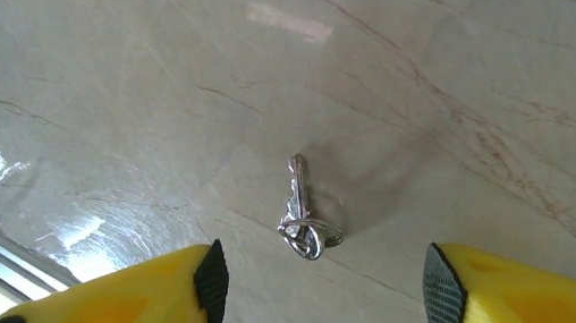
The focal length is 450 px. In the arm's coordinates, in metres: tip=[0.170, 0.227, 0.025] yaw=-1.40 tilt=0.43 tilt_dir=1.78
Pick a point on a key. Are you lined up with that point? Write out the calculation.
Key: pixel (302, 211)
Going straight down, the gripper lands at: (352, 214)
Gap right in the picture ≈ -0.014 m
Gap up in the picture ≈ -0.003 m
Picture right, in the arm's axes = (cos(yaw), sin(yaw)) = (cos(-1.40), sin(-1.40)) = (0.170, -0.985)
Picture up, in the arm's axes = (-sin(yaw), cos(yaw)) = (0.985, 0.170)
Move = gap right · picture right + gap up · picture up = -0.014 · (0.170, -0.985) + (-0.003) · (0.985, 0.170) = (-0.005, 0.013) m
Target = tip + move = (0.170, 0.227) + (-0.005, 0.013) = (0.165, 0.240) m
Length of the move = √((-0.005)² + 0.013²) = 0.014 m
Lined up (within 0.02 m)? 0.014 < 0.02, so yes
